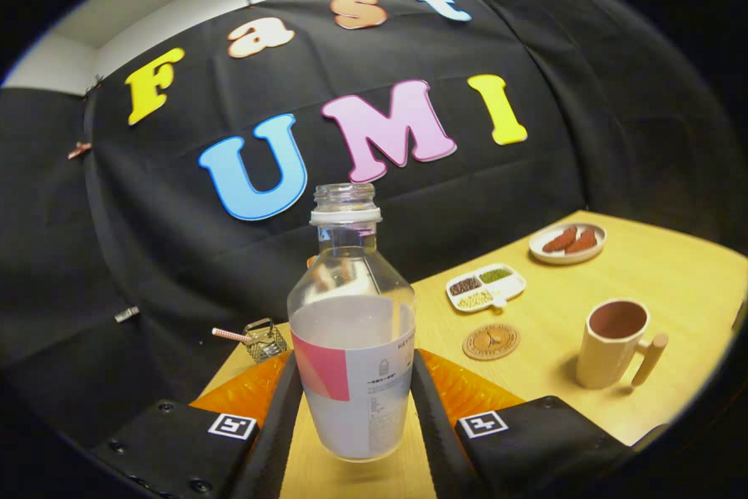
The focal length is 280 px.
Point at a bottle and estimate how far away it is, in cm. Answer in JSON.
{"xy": [351, 302], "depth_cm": 10.6}
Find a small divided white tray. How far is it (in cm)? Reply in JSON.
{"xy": [485, 290], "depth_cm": 52.3}
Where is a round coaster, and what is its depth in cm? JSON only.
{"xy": [493, 340], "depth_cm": 37.5}
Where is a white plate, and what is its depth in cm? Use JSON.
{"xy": [557, 259], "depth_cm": 50.9}
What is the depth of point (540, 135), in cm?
85.7
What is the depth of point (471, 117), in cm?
80.8
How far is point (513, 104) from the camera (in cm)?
82.7
